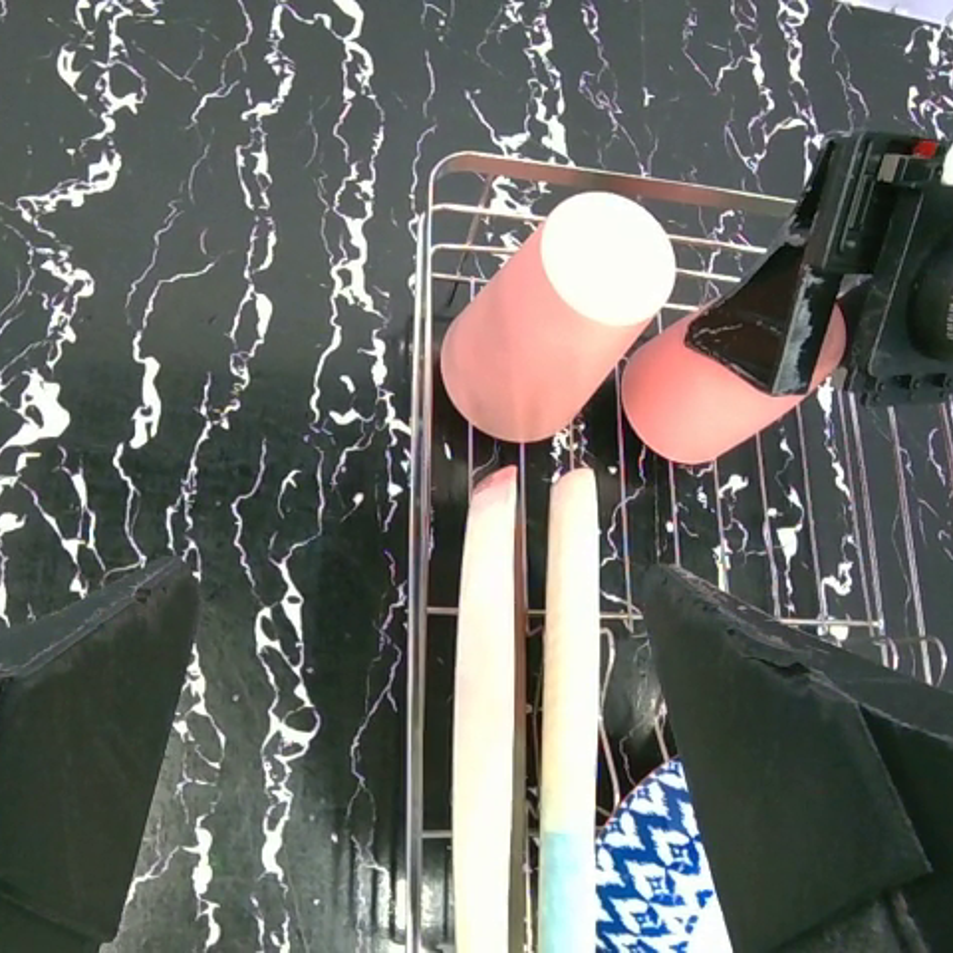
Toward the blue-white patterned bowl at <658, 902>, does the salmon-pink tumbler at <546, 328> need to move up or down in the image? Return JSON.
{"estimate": "down"}
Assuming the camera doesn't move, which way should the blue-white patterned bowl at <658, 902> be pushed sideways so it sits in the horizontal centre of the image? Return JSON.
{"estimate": "left"}
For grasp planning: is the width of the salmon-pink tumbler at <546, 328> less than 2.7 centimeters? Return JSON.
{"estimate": false}
